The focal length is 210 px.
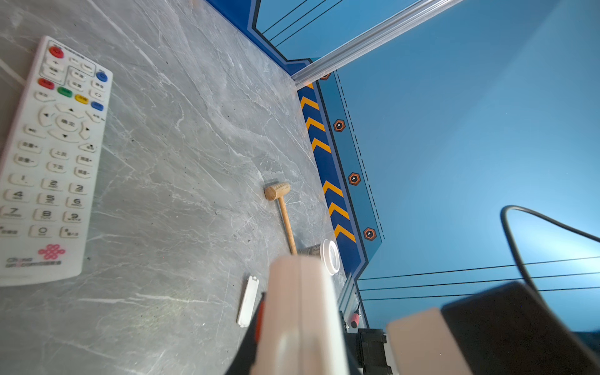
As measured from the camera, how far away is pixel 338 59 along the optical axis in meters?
0.758

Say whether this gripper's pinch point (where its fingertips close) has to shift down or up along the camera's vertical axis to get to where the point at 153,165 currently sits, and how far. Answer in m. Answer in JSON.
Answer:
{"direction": "up", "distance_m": 0.071}

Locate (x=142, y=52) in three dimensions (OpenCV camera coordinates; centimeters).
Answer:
(-19.0, -15.5, 26.6)

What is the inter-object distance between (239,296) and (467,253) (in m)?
0.716

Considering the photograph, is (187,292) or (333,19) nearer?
(187,292)

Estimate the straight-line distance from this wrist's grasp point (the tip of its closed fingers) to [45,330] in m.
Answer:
0.185

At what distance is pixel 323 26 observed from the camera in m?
0.630

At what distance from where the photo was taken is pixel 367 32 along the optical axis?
704 millimetres

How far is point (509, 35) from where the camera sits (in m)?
0.584

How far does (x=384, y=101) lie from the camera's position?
2.387ft

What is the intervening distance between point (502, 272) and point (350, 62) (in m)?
0.791

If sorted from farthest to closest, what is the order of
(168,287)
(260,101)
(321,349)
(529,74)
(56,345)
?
(529,74) → (260,101) → (168,287) → (56,345) → (321,349)

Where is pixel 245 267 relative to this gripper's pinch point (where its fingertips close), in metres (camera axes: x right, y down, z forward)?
(-0.072, 0.071, 0.236)

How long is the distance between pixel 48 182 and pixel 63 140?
0.034 m

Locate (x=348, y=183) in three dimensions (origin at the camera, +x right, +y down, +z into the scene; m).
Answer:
(0.214, -0.002, 0.795)

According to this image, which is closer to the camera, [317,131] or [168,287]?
[168,287]

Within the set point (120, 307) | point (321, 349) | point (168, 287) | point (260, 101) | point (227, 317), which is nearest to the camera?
point (321, 349)

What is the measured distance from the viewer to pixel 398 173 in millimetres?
723

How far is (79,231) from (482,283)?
92.2 centimetres

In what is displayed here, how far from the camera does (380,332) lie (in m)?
0.440

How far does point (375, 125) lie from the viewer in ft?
2.442

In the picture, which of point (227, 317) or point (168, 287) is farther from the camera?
point (227, 317)

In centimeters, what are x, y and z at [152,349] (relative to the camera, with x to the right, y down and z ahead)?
(-13.2, 14.7, 19.8)

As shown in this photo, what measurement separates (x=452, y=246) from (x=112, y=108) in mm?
872

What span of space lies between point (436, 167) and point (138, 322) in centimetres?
79.2

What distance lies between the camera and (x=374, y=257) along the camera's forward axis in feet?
2.536

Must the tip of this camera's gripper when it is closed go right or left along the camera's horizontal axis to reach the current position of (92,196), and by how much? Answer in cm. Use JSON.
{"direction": "left", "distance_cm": 16.2}
